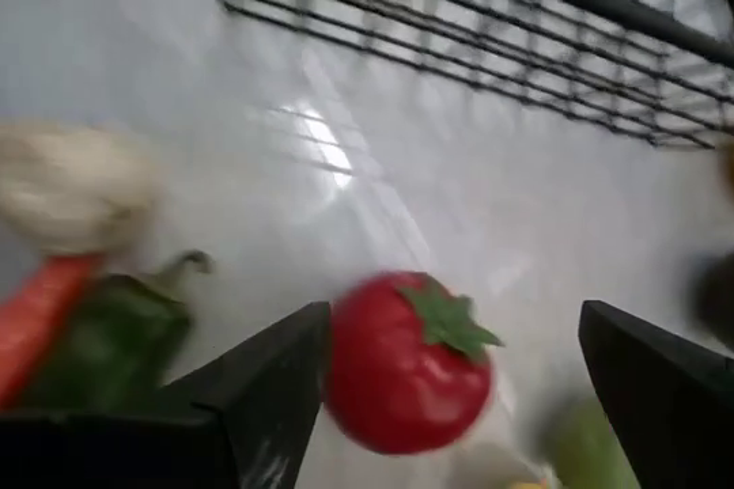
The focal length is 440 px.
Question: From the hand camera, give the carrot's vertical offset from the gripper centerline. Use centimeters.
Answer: Down by 2.4 cm.

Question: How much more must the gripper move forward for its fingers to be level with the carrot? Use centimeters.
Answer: 3.5 cm.

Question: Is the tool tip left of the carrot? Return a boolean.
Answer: False

